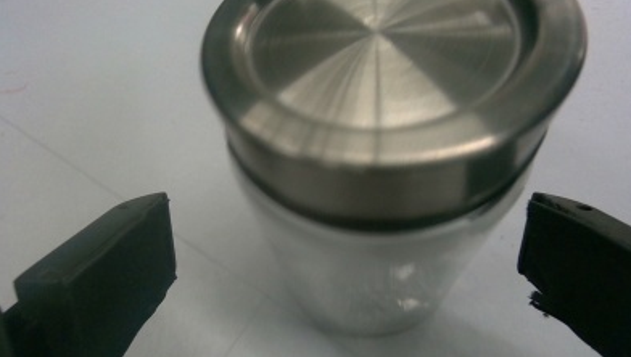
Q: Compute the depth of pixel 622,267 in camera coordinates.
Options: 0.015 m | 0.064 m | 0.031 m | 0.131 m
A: 0.064 m
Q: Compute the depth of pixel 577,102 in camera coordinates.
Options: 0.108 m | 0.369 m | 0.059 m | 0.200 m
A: 0.200 m
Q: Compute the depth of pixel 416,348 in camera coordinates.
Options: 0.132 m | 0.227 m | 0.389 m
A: 0.132 m
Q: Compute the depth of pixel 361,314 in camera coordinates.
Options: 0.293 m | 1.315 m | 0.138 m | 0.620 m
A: 0.138 m
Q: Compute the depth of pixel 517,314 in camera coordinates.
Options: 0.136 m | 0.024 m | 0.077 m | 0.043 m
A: 0.136 m
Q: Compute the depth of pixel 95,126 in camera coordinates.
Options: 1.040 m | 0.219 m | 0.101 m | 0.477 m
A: 0.219 m
